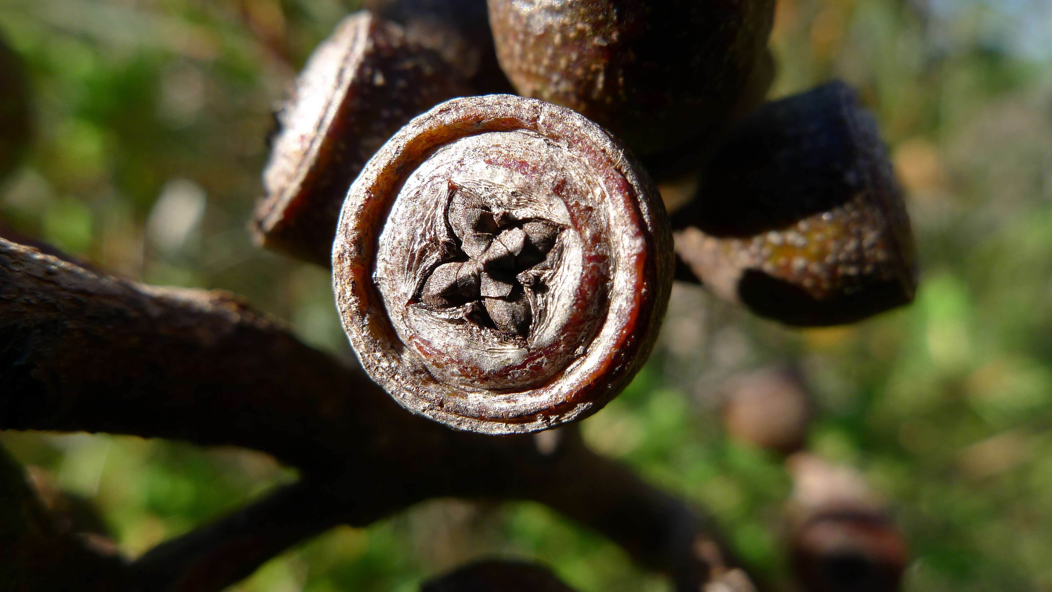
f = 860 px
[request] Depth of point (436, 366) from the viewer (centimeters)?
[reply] 3.4 centimeters
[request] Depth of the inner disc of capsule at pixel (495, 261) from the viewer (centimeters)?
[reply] 3.3 centimeters
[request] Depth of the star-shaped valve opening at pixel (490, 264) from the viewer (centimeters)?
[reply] 3.3 centimeters
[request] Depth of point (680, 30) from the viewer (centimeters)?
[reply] 3.6 centimeters
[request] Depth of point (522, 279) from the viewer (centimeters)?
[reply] 3.3 centimeters
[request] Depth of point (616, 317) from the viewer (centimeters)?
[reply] 3.3 centimeters
